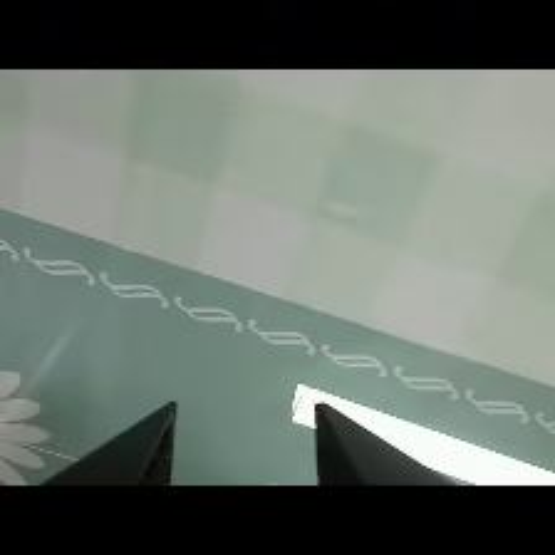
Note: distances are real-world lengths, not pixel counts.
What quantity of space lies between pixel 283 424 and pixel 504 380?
107 millimetres

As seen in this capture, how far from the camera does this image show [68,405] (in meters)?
0.304

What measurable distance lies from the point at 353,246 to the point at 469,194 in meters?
0.049

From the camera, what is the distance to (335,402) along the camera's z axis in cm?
28.2

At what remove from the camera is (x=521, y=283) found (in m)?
0.241

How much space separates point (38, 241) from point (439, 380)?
19.7 centimetres

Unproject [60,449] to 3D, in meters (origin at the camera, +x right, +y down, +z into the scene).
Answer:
(-0.101, 0.079, 0.320)

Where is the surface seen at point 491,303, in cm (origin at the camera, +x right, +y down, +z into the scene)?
(10.9, -0.2, 24.7)

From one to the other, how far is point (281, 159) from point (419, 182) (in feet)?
0.182

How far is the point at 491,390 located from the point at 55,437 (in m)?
0.228

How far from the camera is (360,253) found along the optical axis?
243mm

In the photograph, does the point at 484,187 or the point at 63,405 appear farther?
the point at 63,405

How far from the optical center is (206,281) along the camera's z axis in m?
0.259

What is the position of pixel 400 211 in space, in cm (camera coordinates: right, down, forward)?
(6.5, -4.0, 23.2)

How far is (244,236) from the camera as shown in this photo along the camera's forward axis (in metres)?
0.245

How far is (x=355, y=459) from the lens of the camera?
15.1cm

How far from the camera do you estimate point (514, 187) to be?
0.221 metres

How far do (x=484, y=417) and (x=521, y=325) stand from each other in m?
0.052

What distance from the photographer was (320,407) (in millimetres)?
191

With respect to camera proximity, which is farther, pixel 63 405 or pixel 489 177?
pixel 63 405
